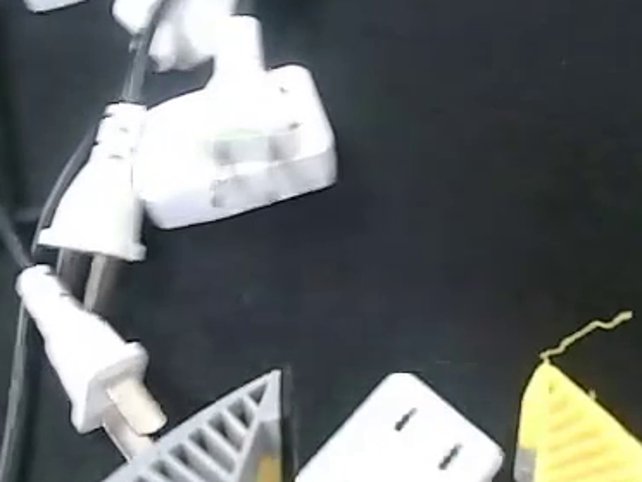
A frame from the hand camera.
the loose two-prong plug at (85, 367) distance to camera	172 mm
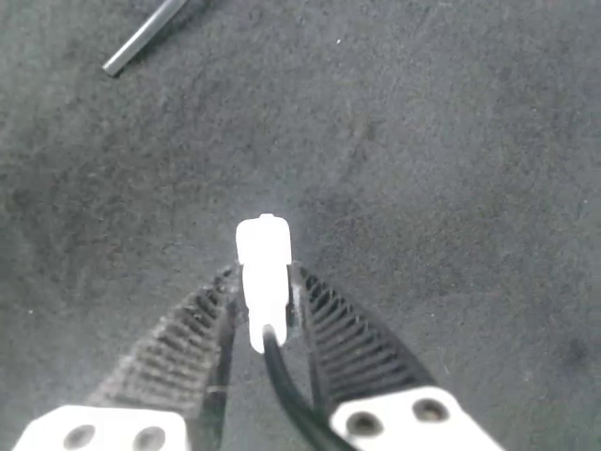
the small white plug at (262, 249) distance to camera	125 mm
